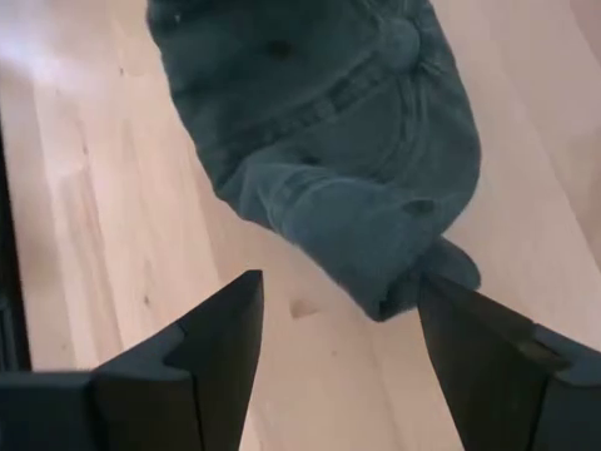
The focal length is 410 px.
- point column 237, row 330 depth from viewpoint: 7.4 centimetres.
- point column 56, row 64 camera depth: 39.1 centimetres.
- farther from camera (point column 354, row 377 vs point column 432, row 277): Point column 354, row 377.
